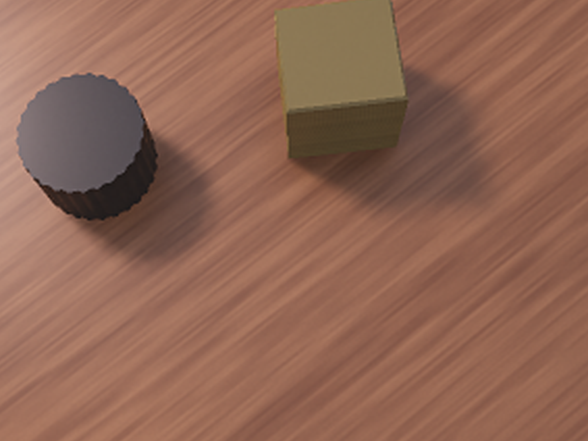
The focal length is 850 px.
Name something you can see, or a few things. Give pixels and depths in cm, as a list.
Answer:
- cap (88, 146): 25.6 cm
- cube (339, 78): 25.2 cm

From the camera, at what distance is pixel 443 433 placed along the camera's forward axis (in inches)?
10.00

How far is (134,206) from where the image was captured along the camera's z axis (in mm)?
277

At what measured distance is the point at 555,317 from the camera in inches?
10.43

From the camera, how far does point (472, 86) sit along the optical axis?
29.0cm

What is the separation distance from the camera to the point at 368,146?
0.279 m
